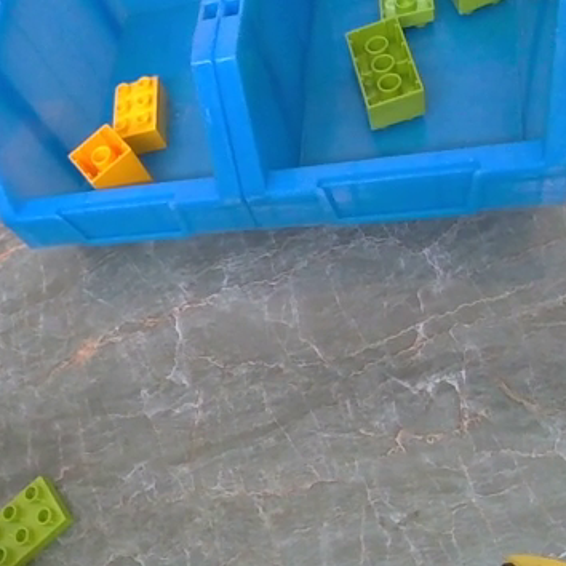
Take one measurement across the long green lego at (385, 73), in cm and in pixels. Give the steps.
Actual span: about 3.3 cm
Endpoints: (358, 81), (415, 65)
Apparent span = sqrt((415 - 358)^2 + (81 - 65)^2) = 59 px
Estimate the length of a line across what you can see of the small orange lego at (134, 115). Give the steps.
Actual span: about 3.6 cm
Endpoints: (114, 115), (167, 115)
Apparent span = 167 - 114 = 53 px
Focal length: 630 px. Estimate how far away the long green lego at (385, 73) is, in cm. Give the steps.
Depth = focal length * actual span / apparent span = 630 * 3.3 / 59 = 35.2 cm
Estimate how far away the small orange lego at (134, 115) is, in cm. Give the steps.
Depth = focal length * actual span / apparent span = 630 * 3.6 / 53 = 42.8 cm
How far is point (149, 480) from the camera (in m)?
0.336
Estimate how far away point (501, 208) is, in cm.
33.1
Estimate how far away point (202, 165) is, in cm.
40.5
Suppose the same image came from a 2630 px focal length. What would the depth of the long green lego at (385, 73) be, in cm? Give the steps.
Depth = focal length * actual span / apparent span = 2630 * 3.3 / 59 = 147.1 cm
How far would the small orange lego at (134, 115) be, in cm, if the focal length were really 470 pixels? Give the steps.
Depth = focal length * actual span / apparent span = 470 * 3.6 / 53 = 31.9 cm
